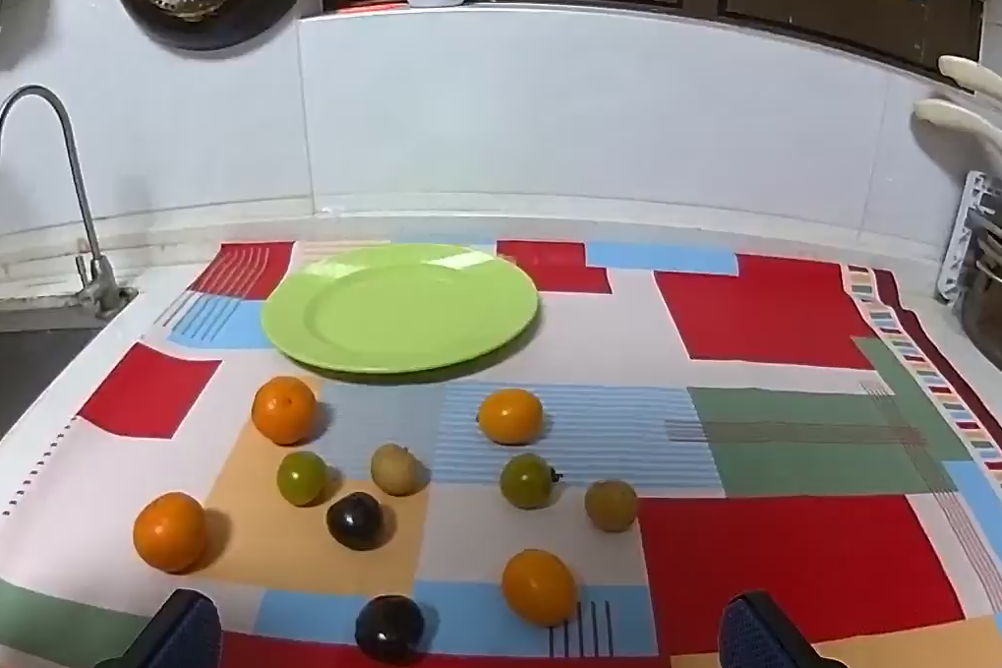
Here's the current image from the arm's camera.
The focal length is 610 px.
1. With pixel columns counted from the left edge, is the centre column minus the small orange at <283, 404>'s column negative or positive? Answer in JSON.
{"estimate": "positive"}
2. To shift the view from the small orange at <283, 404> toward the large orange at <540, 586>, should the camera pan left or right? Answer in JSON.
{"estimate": "right"}
